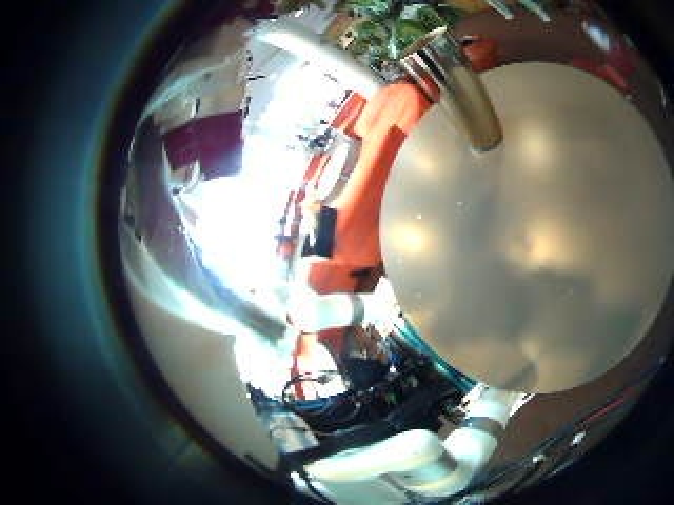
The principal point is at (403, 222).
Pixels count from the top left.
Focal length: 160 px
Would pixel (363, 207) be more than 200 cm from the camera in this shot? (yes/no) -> no
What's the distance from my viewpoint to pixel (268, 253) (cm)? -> 338.4
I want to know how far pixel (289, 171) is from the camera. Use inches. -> 161.6
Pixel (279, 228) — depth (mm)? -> 3766
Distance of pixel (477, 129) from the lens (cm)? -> 27.9
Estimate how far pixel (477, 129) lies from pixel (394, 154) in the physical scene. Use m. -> 0.804
